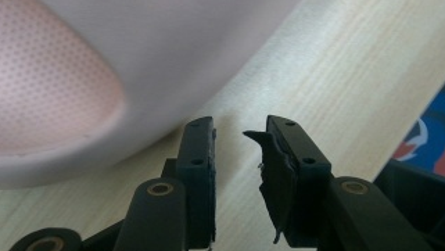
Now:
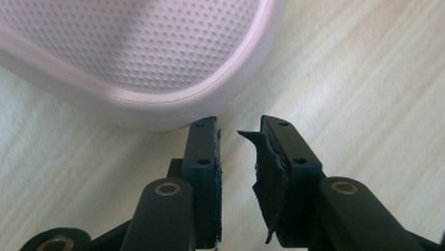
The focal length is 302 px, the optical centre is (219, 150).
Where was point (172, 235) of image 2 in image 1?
on the gripper
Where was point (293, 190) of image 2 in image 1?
on the gripper
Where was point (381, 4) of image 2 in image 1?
out of view
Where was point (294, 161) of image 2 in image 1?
on the gripper
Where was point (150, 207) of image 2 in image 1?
on the gripper
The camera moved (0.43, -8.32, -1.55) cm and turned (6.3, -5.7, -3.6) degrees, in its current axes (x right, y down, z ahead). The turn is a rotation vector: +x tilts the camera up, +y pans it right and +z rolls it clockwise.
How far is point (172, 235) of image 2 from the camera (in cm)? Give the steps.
Match in image 1: it moves with the camera, so can't triangulate
Depth by eye ≈ 6.1 cm
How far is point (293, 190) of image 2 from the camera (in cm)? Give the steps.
Match in image 1: it moves with the camera, so can't triangulate
Depth by eye ≈ 8.2 cm
